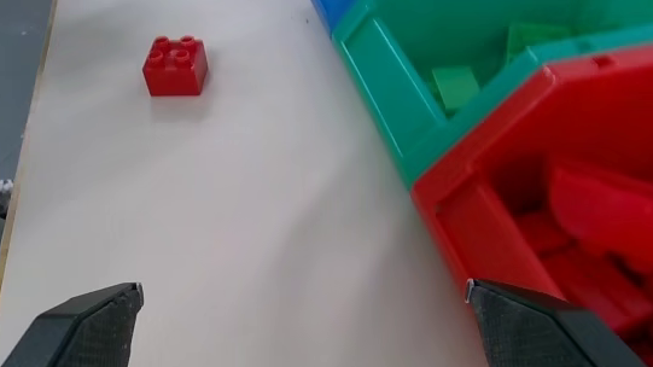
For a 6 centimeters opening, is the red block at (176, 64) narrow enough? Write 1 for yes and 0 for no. 1
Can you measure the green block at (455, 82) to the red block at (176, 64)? 15.5 centimeters.
